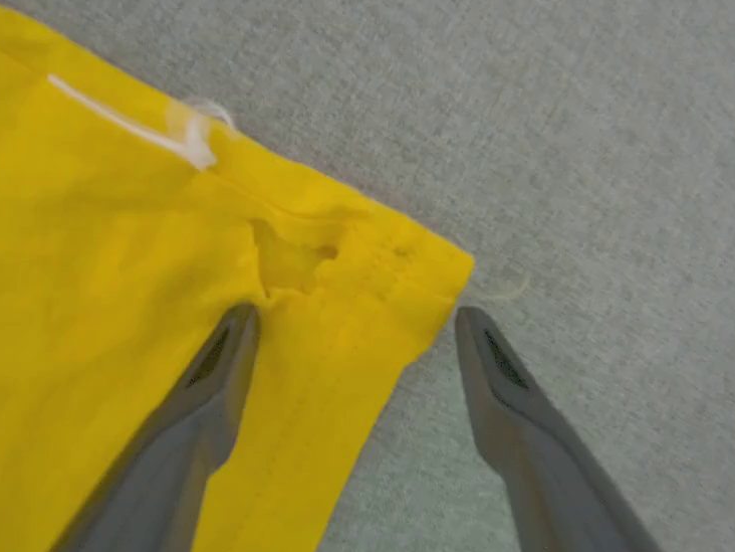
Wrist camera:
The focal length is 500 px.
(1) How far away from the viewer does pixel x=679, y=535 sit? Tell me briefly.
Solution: It's about 145 millimetres away.
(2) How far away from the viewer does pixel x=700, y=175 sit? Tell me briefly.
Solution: It's about 138 millimetres away.
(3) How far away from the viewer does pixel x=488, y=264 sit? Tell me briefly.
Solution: It's about 116 millimetres away.
